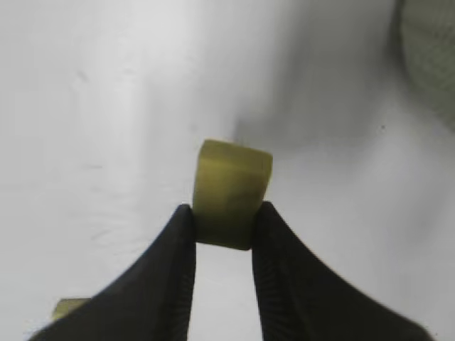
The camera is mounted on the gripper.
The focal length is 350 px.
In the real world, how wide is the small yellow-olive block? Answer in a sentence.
I'd put it at 0.021 meters.

